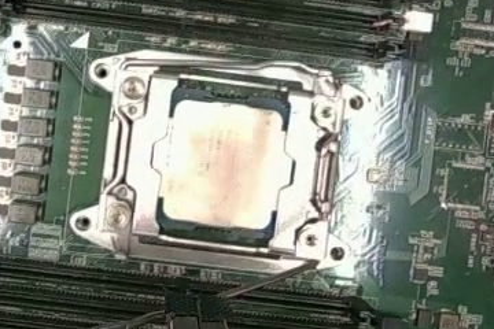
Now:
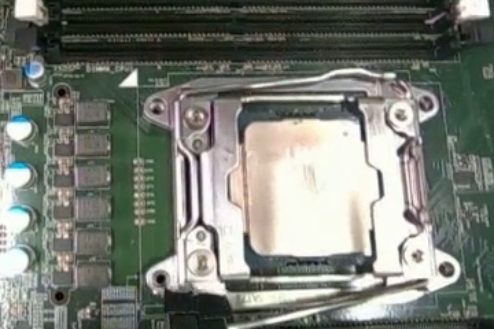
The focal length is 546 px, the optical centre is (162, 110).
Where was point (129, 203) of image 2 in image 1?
[65, 154]
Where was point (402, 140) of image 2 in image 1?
[323, 135]
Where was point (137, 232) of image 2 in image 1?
[69, 180]
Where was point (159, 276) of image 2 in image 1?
[83, 221]
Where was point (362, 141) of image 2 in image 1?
[283, 131]
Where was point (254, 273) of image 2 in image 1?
[163, 232]
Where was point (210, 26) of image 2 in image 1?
[164, 0]
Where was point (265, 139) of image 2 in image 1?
[194, 116]
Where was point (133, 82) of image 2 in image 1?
[84, 44]
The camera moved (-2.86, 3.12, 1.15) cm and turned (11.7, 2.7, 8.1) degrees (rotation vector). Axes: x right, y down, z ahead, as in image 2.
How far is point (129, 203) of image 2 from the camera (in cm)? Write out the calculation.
Same point in image 1: (65, 154)
Lens distortion: small
Corrected for the turn = (65, 154) rotated by (-11.7, -2.7, -8.1) degrees = (49, 286)
Disparity in y = 286 - 203 = 83 px
Pixels from centre = 286 - 110 = 176 px
Depth = (focal length * move down - pixels from centre * move ahead) / disparity = (546 * 3.12 - 176 * 1.15) / 83 = (1703.52 - 202.4) / 83 = 1501.12 / 83 = 18.1 cm
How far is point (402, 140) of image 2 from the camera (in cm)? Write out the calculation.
Same point in image 1: (323, 135)
Lens distortion: small
Corrected for the turn = (323, 135) rotated by (-11.7, -2.7, -8.1) degrees = (309, 226)
Disparity in x = 309 - 402 = -93 px
Pixels from centre = 309 - 162 = 147 px
Depth = (focal length * move right - pixels from centre * move ahead) / disparity = (546 * (-2.86) - 147 * 1.15) / (-93) = (-1561.56 - 169.05) / (-93) = -1730.61 / (-93) = 18.6 cm
